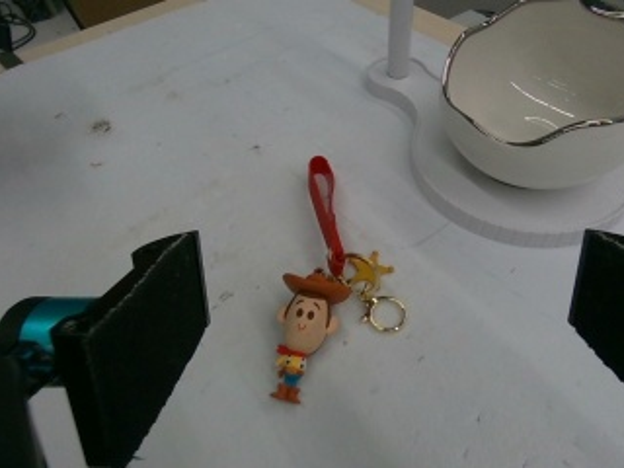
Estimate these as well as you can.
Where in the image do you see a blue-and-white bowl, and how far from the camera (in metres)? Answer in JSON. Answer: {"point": null, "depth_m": null}
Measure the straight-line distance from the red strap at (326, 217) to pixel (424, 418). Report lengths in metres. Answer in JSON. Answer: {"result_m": 0.135}
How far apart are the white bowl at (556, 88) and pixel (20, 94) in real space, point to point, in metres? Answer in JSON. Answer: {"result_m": 0.508}
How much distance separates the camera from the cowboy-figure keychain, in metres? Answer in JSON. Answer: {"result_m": 0.231}
